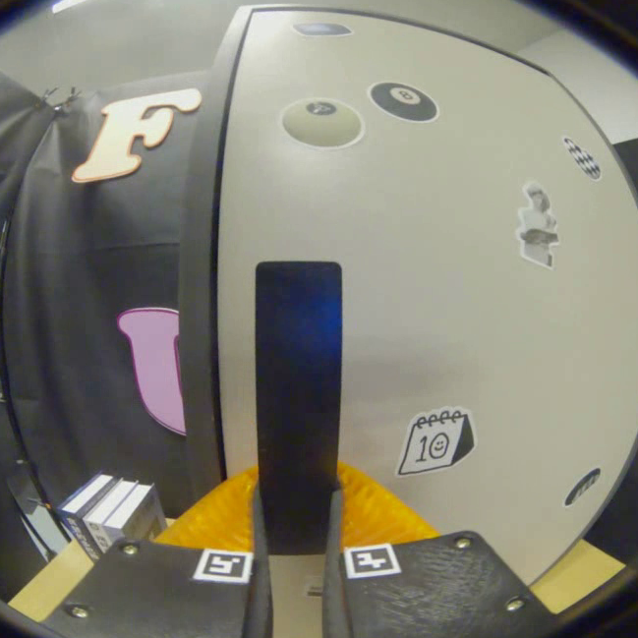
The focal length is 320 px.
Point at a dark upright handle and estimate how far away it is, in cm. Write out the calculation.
Location: (298, 395)
Opposite edges: (256, 408), (340, 408)
Apparent size = 340 - 256 = 84 px
Physical size ≈ 2.9 cm
Depth = focal length · physical size / apparent size = 320 · 2.9 / 84 = 11.0 cm
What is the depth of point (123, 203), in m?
0.47
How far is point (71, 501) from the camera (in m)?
0.30
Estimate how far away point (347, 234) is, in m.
0.14
